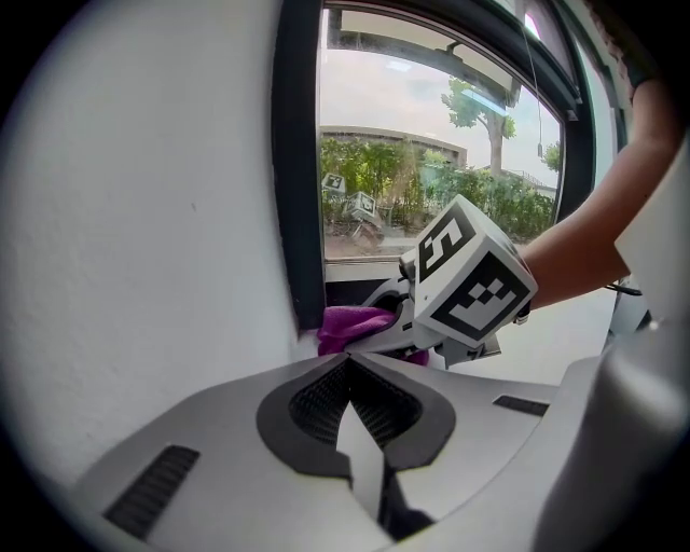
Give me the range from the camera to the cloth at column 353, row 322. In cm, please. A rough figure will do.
18 centimetres.
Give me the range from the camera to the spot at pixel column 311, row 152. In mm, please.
132 millimetres.
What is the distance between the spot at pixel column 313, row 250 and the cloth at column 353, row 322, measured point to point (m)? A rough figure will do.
0.09 metres.
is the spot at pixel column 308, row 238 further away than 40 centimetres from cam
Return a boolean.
False
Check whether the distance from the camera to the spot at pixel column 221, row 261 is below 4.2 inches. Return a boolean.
True
